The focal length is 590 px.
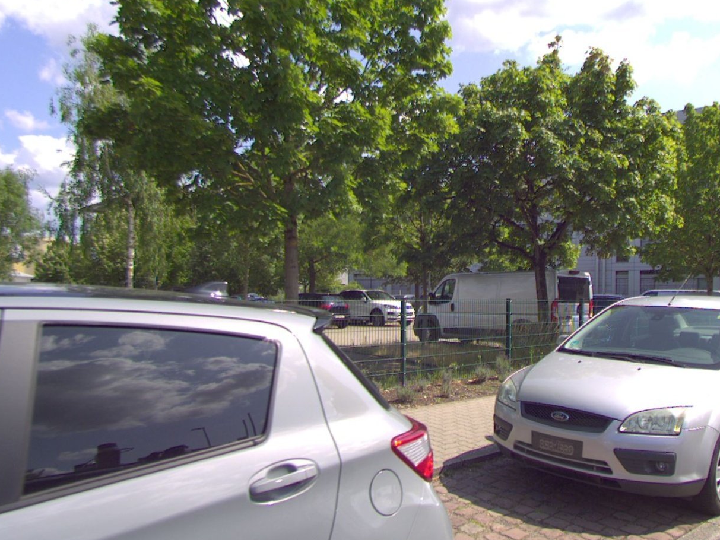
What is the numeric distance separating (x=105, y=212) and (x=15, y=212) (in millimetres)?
14255

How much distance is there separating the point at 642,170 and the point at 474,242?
12.9 ft

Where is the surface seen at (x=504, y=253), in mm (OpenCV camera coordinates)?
(4218, -453, 16812)

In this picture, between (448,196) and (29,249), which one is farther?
(29,249)

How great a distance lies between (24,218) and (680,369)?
39361 millimetres

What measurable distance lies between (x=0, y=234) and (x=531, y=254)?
36360 millimetres

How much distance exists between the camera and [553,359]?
16.0 ft

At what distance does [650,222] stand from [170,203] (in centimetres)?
931

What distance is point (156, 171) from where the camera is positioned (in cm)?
827

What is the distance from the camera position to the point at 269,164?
7107 millimetres

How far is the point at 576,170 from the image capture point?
36.4ft

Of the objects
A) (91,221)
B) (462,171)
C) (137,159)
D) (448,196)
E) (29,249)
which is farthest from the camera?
(29,249)

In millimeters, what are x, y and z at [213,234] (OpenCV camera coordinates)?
(-1835, -434, 7699)

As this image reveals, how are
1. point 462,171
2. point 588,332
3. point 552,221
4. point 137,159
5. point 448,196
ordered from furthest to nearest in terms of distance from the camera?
point 552,221 → point 448,196 → point 462,171 → point 137,159 → point 588,332

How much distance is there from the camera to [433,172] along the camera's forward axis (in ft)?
41.2

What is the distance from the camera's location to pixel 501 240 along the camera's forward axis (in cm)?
1534

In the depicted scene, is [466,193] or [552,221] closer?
[466,193]

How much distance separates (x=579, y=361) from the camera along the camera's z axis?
4649 millimetres

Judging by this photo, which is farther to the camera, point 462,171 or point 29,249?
point 29,249

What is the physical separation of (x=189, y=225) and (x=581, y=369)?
523 centimetres

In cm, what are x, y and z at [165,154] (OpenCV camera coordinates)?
(-213, -122, 680)

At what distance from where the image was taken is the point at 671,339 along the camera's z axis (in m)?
5.78

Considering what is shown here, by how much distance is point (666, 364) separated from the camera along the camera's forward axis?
434 centimetres
